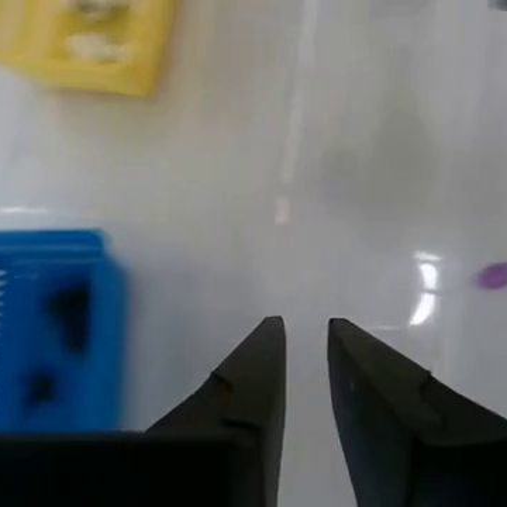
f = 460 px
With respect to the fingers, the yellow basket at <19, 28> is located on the left.
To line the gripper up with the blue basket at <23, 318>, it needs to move 174 millimeters to the left.
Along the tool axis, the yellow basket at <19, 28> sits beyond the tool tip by 248 millimeters.
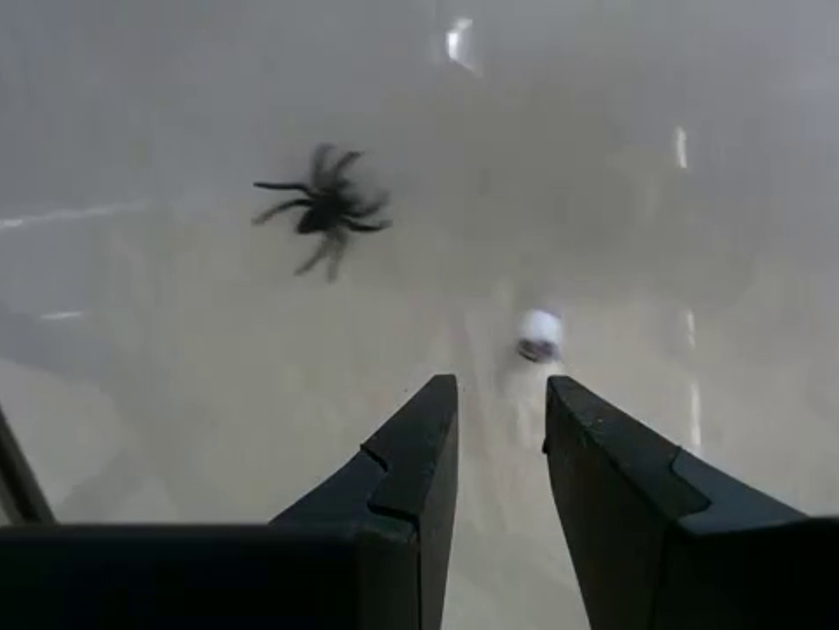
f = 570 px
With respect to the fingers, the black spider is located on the left.
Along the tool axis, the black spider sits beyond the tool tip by 46 millimeters.
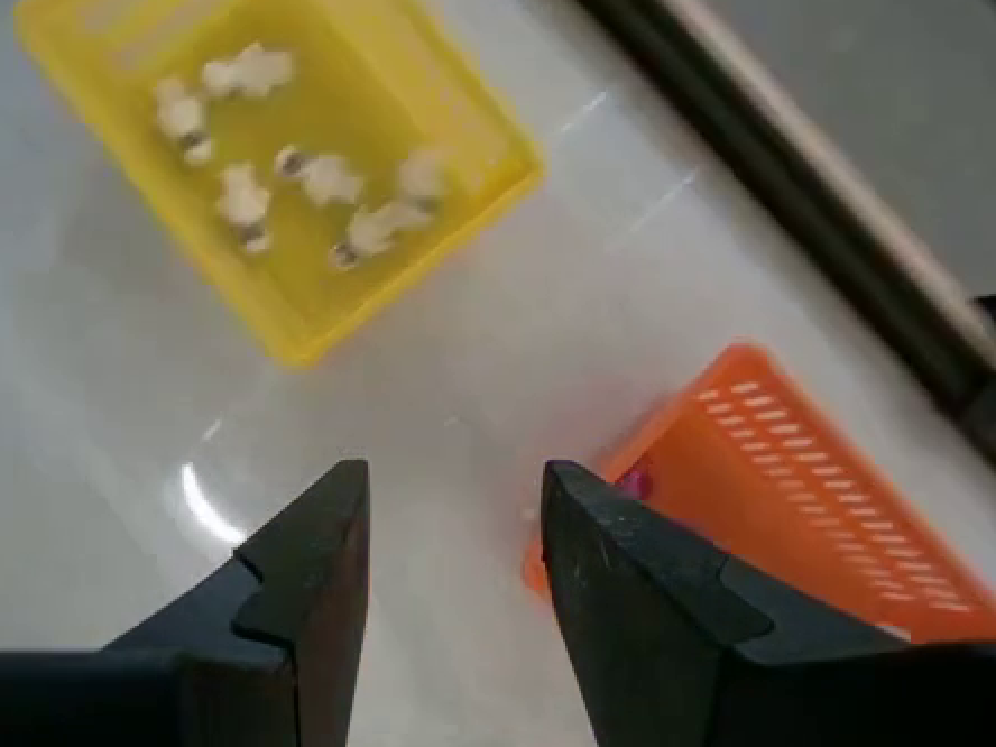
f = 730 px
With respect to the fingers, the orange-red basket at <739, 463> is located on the right.
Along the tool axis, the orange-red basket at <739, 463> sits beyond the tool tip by 172 millimeters.
